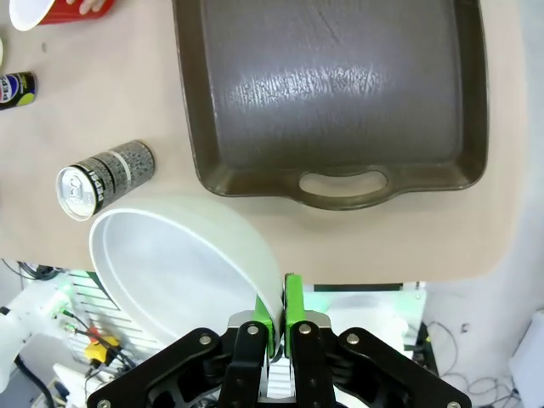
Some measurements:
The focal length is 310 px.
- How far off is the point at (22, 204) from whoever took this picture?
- About 41.1 centimetres.
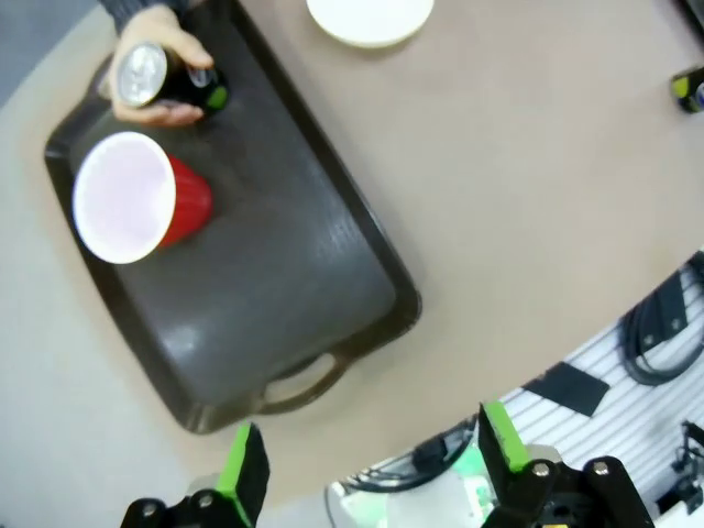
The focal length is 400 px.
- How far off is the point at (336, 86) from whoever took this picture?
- About 34.8 centimetres.
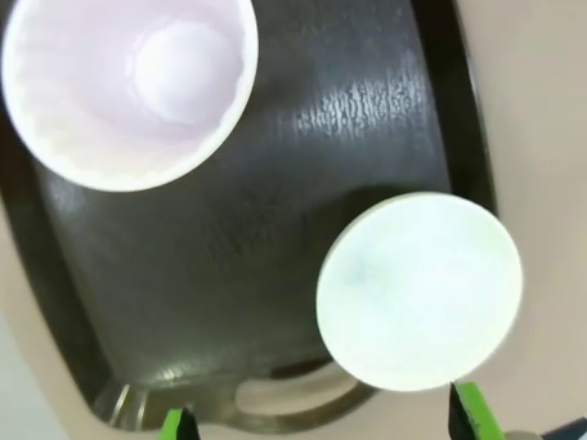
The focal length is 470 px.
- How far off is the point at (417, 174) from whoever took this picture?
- About 28.5 centimetres.
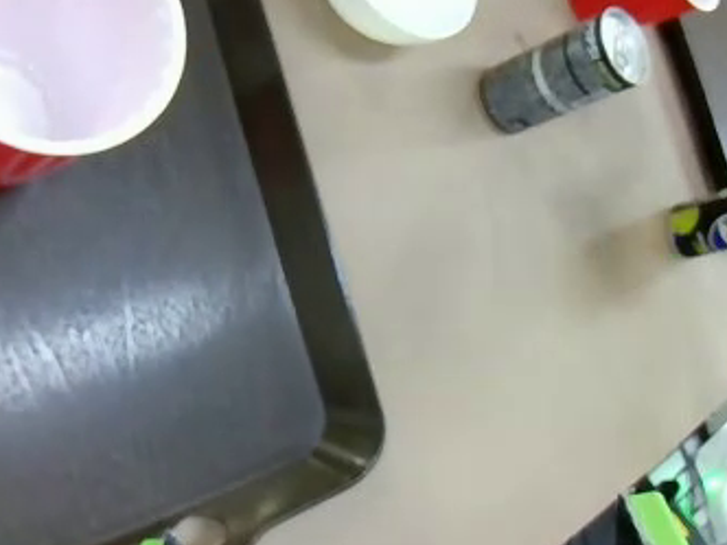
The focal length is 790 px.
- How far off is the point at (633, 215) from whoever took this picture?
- About 67.9 centimetres.
